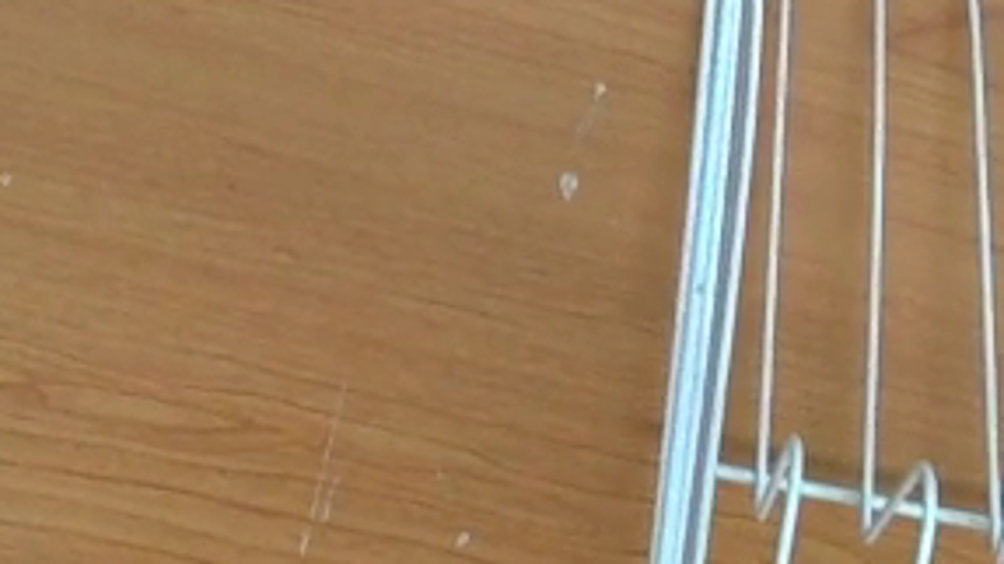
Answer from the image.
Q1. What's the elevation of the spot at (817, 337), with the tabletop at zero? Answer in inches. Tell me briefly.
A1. It's 0.0 inches up.

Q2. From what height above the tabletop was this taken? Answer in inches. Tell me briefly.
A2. The camera is at 13.8 inches.

